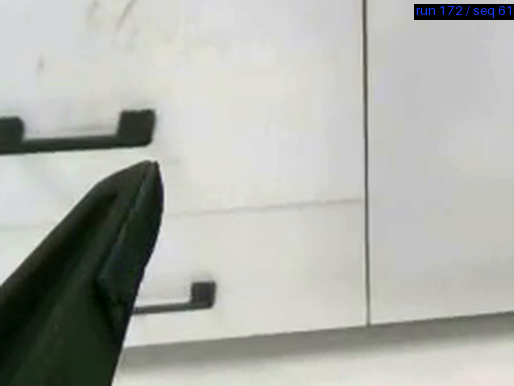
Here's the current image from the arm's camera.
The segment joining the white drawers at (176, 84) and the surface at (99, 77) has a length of 44 mm.
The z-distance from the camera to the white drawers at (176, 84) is 449 mm.
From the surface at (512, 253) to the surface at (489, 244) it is 29 mm.
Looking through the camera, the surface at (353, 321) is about 677 mm away.
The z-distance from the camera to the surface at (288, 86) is 447 mm.
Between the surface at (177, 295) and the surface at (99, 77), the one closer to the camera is the surface at (99, 77).
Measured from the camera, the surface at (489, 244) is 580 mm away.
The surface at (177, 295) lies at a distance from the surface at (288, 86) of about 260 mm.
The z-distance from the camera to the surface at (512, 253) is 590 mm.
